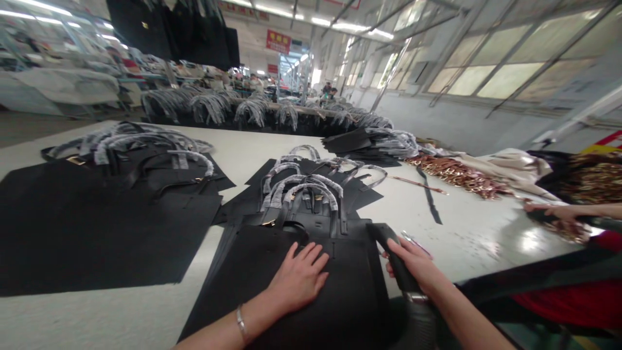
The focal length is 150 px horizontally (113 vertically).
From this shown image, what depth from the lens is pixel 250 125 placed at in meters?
1.239

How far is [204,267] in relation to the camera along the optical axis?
32.5cm

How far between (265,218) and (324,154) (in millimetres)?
661

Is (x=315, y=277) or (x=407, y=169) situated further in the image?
(x=407, y=169)

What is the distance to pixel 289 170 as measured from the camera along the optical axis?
678mm

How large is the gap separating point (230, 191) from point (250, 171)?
0.593 feet

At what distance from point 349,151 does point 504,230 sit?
802 millimetres

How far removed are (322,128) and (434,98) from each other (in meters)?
3.190

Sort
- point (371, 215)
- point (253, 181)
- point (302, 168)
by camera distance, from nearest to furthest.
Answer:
1. point (371, 215)
2. point (253, 181)
3. point (302, 168)

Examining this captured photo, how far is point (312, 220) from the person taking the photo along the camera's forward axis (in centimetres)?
46.1

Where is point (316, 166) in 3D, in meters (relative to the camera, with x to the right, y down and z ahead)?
(0.020, -0.071, 0.737)

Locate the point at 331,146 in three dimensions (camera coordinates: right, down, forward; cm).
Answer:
(13.6, -28.9, 107.7)

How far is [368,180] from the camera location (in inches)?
29.67

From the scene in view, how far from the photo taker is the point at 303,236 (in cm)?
40.2

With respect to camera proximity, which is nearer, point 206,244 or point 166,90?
point 206,244

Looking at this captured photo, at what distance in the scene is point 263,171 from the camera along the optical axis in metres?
0.691

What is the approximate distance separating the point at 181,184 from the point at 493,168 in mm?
1670

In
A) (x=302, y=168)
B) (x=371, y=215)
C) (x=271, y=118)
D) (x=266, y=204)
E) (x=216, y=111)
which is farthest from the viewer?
(x=271, y=118)

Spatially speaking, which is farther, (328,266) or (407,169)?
(407,169)

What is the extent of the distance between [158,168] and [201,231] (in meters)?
0.343

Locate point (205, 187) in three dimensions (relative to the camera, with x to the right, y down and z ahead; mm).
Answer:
(-373, 48, 533)

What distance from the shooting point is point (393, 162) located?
988 mm

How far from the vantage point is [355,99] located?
19.229ft
